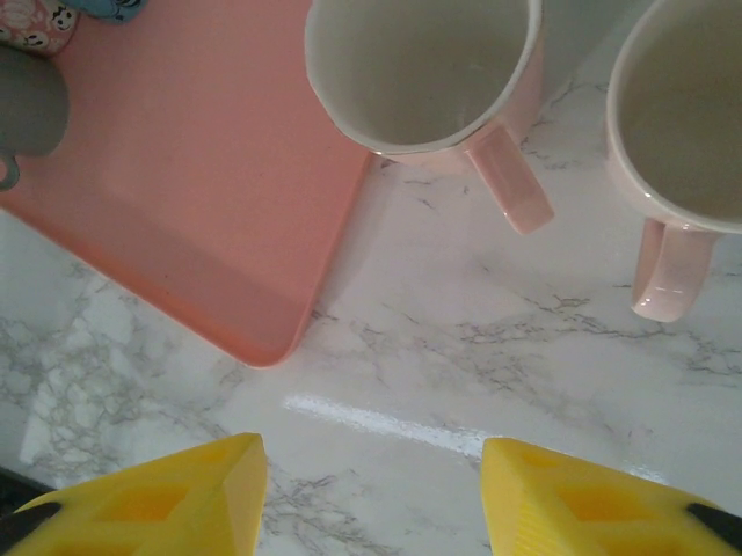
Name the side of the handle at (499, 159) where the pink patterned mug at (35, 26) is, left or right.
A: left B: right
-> A
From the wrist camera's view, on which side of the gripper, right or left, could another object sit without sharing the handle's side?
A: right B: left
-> B
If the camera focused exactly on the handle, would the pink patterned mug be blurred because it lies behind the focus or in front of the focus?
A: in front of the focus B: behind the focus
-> B
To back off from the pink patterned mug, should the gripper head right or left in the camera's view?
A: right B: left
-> A
